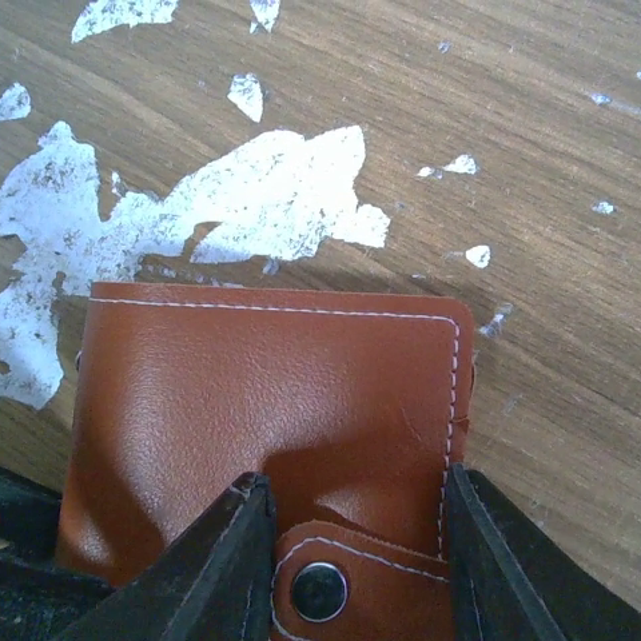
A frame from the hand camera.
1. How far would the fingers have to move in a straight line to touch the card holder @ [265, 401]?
Close to 2.6 cm.
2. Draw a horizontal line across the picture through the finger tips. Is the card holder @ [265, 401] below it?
No.
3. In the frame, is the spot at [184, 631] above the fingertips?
No.
